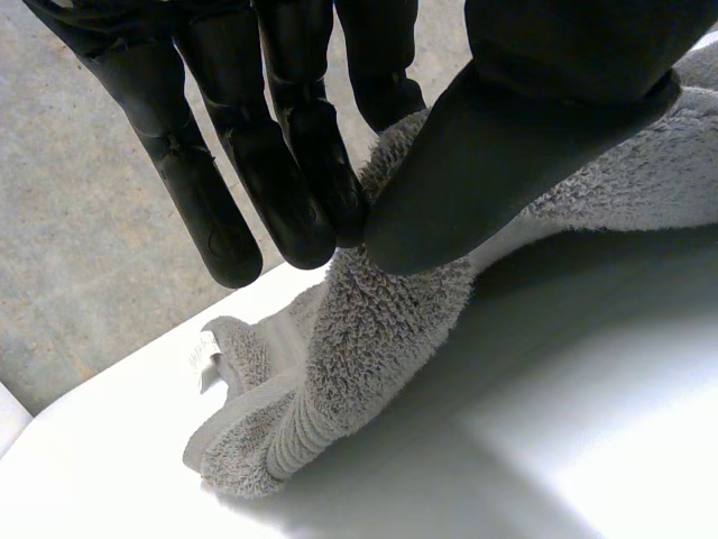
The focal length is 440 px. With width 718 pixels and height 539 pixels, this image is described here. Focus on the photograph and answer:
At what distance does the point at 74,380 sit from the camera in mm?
642

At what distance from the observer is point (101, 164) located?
608 millimetres

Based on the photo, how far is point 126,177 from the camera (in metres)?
0.626

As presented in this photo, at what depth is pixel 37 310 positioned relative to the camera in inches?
23.72

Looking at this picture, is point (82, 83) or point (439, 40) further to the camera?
point (439, 40)

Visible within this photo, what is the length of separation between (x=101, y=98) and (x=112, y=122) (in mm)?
33

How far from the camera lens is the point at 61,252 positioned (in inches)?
23.66

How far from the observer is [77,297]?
0.622 metres

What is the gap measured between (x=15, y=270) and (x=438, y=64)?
780 millimetres

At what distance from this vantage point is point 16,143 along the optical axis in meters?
0.560

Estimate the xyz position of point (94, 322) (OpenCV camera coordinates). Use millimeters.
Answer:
(-387, 72, 639)

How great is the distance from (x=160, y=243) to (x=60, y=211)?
0.133 meters

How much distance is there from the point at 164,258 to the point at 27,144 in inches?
8.73

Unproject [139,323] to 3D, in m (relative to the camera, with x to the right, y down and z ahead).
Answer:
(-0.336, 0.077, 0.668)

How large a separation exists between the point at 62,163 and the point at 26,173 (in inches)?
1.69

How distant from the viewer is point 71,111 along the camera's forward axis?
58.3 centimetres

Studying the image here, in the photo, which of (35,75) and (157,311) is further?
(157,311)

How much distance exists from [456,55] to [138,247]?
0.687 meters

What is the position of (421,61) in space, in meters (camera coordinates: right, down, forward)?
(0.116, -0.403, 0.833)

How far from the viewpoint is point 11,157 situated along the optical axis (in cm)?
56.0
